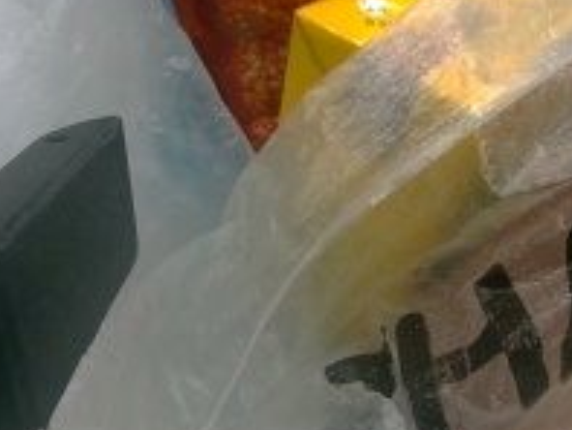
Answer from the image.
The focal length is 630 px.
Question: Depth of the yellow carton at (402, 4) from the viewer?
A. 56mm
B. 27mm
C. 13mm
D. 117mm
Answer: D

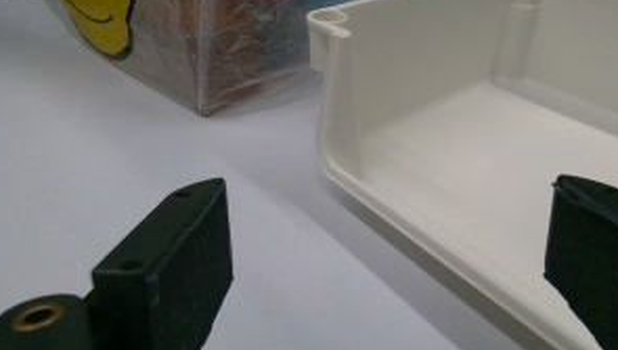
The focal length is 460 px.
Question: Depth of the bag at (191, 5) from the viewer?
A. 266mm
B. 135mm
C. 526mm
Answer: A

